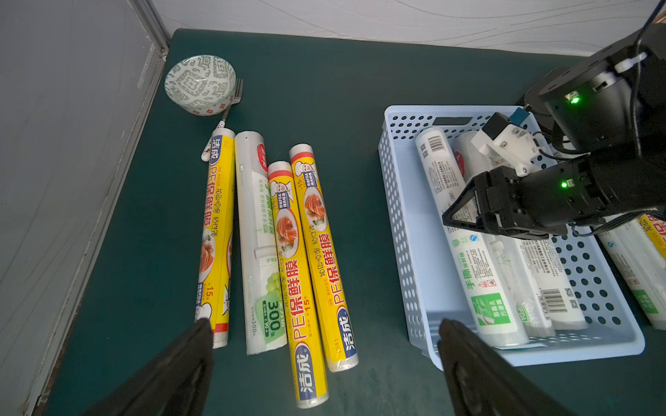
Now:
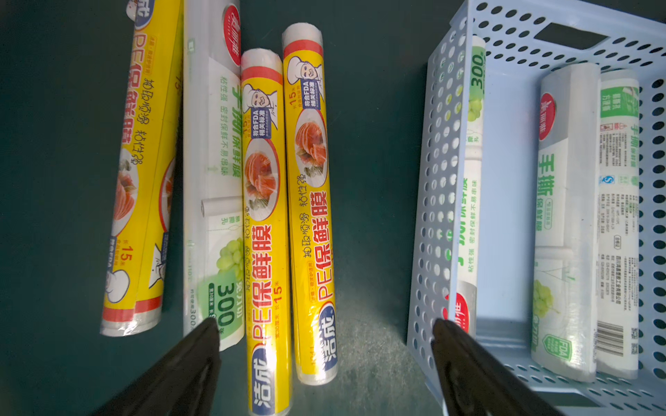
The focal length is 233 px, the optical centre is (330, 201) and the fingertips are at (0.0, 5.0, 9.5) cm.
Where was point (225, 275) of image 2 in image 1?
[271, 295]
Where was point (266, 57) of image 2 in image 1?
[282, 164]
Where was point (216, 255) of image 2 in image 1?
[265, 282]
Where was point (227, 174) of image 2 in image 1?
[267, 232]
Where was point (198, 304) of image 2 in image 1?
[257, 316]
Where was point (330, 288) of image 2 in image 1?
[342, 296]
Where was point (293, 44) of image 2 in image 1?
[296, 155]
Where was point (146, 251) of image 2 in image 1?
[220, 289]
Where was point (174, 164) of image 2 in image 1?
[232, 235]
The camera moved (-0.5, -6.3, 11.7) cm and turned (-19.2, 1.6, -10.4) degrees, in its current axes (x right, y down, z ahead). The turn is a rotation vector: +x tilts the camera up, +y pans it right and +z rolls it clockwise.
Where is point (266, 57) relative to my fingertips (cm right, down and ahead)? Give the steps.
In image 1: (282, 164)
Lens distortion: small
Without the rotation = (282, 164) rotated by (19.2, -1.6, 10.4) degrees = (285, 65)
Disparity in x = 285 − 266 = 19 px
Pixels from centre = 285 − 330 = -45 px
Depth = (focal length × move right − pixels from centre × move ahead) / disparity = (233 × (-0.5) − (-45) × 11.7) / 19 = (-116.5 − (-526.5)) / 19 = 410 / 19 = 21.6 cm
Right of the camera ≈ -5.9 cm
Down from the camera ≈ -12.5 cm
From the fingertips = (right, down, depth) − fingertips = (-5.9, -12.5, 21.6) − (0.0, 5.0, 9.5) = (-5.9, -17.5, 12.1) cm
Would the fingertips close on that exact spot? no
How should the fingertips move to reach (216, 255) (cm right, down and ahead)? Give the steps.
In image 1: (265, 282)
Lens distortion: small, but non-square pixels can throw off triangulation
Depth ≈ 18.6 cm
Right of the camera ≈ -9.1 cm
Down from the camera ≈ 4.0 cm
From the fingertips = (right, down, depth) − fingertips = (-9.1, 4.0, 18.6) − (0.0, 5.0, 9.5) = (-9.1, -1.0, 9.1) cm
Would the fingertips close on that exact spot? no
